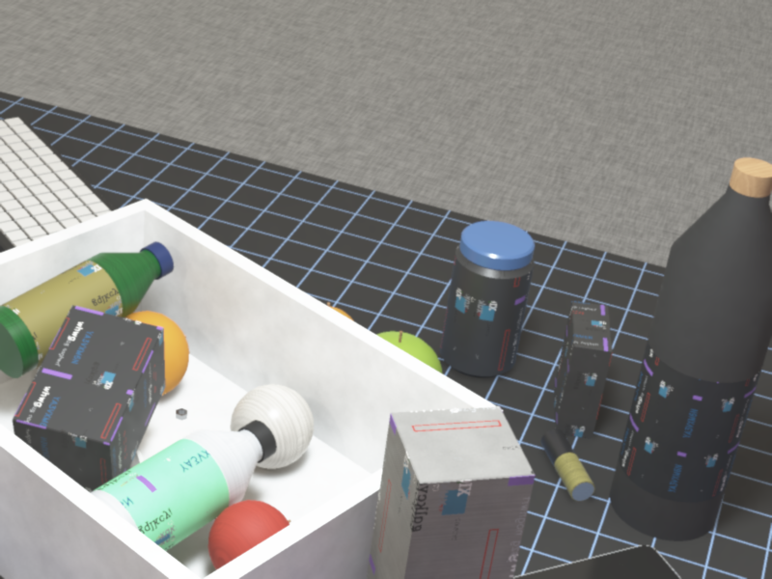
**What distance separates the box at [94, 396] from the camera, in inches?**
42.0

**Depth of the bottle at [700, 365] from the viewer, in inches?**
42.9

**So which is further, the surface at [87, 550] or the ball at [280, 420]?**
ball at [280, 420]

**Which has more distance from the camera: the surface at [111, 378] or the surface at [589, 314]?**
surface at [589, 314]

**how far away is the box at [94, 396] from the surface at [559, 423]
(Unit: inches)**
16.4

